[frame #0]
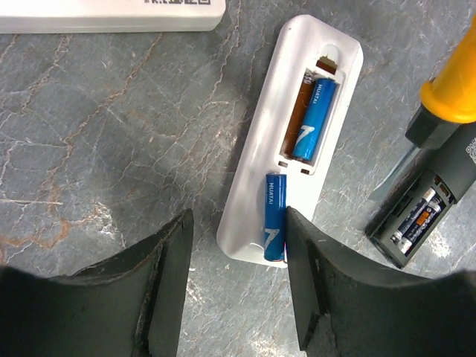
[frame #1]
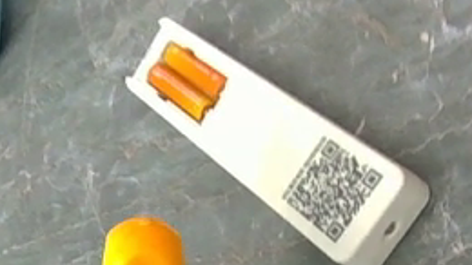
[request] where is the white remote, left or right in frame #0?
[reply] left
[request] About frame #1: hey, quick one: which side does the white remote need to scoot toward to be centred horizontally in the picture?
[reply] left
